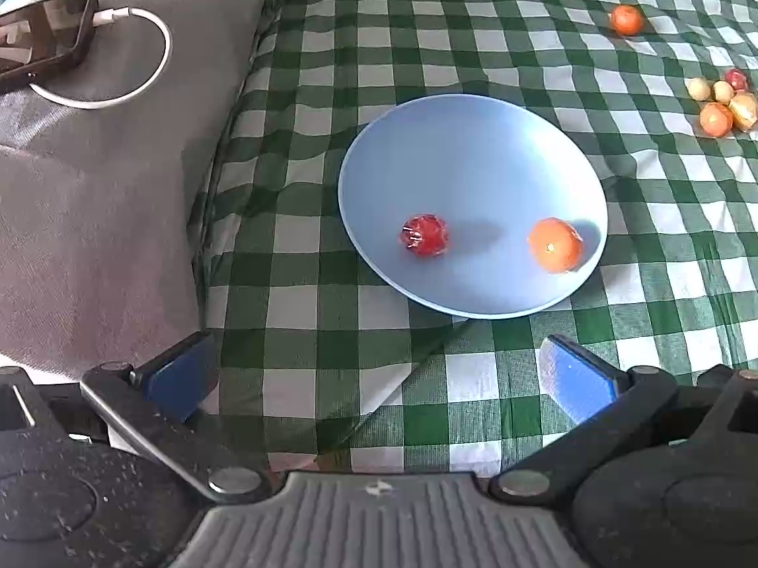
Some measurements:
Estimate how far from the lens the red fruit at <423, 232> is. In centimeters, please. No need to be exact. 31 centimeters.
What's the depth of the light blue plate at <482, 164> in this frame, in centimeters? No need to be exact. 37 centimeters.
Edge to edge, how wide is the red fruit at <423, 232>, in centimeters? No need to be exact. 3 centimeters.
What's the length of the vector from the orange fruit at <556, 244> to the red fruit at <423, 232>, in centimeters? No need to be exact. 9 centimeters.
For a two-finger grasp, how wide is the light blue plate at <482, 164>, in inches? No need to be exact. 8 inches.
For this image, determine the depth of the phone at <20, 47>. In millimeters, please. 214 millimeters.
